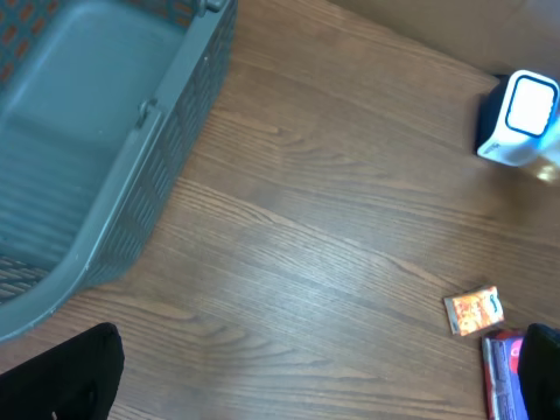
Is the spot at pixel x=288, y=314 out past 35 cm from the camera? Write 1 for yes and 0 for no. 1
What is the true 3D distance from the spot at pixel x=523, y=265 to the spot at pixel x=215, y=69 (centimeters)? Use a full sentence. The Euclidean distance from the spot at pixel x=523, y=265 to the spot at pixel x=215, y=69 measures 53.0 cm.
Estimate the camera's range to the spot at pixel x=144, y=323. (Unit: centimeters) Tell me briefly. The depth of the spot at pixel x=144, y=323 is 48.1 cm.
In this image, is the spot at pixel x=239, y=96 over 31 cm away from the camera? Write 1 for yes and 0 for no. 1
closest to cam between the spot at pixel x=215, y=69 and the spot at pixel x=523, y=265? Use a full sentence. Between the spot at pixel x=523, y=265 and the spot at pixel x=215, y=69, the nearer to the camera turns out to be the spot at pixel x=215, y=69.
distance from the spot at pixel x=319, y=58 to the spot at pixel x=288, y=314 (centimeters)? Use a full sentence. The actual distance between the spot at pixel x=319, y=58 and the spot at pixel x=288, y=314 is close to 39.4 cm.
